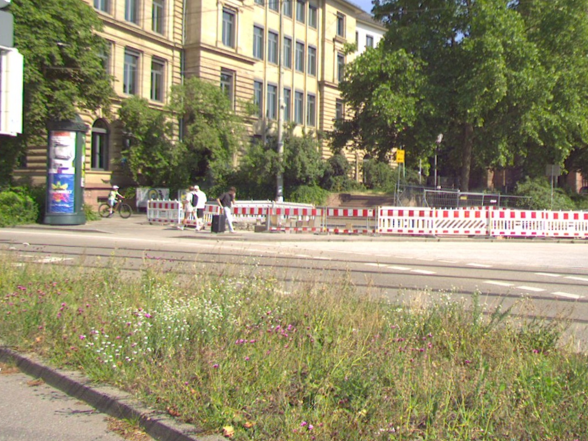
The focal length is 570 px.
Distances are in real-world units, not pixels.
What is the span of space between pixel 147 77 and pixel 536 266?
3199cm

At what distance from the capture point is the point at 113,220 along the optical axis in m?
31.4

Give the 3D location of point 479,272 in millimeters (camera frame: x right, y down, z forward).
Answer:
(3627, 1002, 10859)

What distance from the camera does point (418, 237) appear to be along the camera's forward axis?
2169cm

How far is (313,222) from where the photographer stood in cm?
2509

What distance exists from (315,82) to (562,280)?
44011 mm

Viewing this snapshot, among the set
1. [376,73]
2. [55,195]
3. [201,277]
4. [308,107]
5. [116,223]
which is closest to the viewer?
[201,277]

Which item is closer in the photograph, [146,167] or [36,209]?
[36,209]

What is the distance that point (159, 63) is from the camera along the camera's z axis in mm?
39622

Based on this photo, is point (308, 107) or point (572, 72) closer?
point (572, 72)

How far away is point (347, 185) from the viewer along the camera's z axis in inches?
2017

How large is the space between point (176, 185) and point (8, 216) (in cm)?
978

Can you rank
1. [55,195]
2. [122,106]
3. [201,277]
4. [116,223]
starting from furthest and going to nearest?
[122,106], [116,223], [55,195], [201,277]

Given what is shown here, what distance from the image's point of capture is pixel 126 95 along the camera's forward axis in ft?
123

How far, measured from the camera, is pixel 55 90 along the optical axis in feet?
89.6

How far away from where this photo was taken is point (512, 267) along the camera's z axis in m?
11.8

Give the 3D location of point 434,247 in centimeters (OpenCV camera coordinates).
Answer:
(445, 85, 1779)

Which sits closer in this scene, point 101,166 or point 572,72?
point 572,72

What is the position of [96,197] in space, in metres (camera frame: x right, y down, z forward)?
(-11.29, -1.35, 34.96)

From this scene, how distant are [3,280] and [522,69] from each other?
98.0 feet

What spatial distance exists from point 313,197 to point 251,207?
451cm

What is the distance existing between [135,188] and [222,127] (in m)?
7.49

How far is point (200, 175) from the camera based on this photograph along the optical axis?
35.1m
